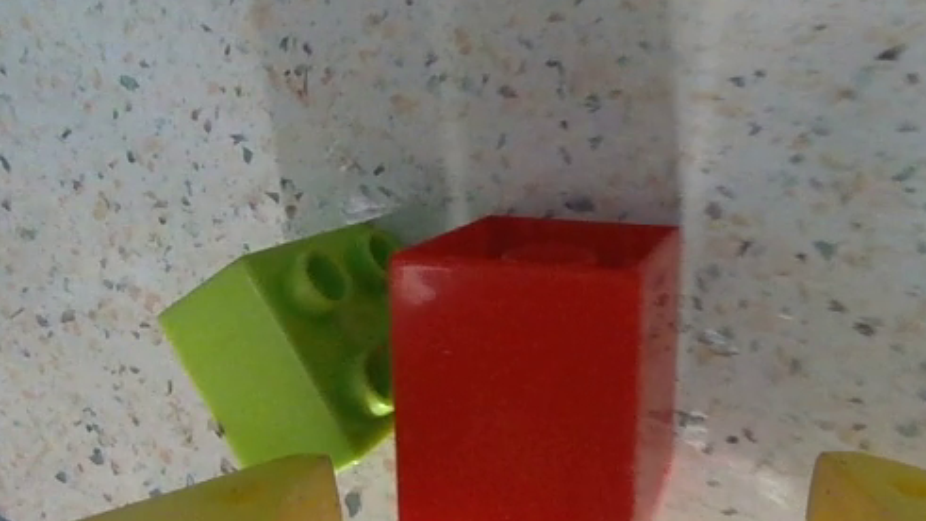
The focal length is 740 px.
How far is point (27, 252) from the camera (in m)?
0.15
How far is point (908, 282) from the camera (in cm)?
10.2
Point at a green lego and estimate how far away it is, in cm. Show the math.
Location: (280, 340)
Opposite edges: (261, 251), (372, 448)
Apparent size = sqrt((372 - 261)^2 + (448 - 251)^2) = 226 px
True size: about 3.1 cm
Distance from the camera = focal length * true size / apparent size = 740 * 3.1 / 226 = 10.2 cm
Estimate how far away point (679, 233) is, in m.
0.11
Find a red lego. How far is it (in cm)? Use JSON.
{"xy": [534, 327], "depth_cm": 8.6}
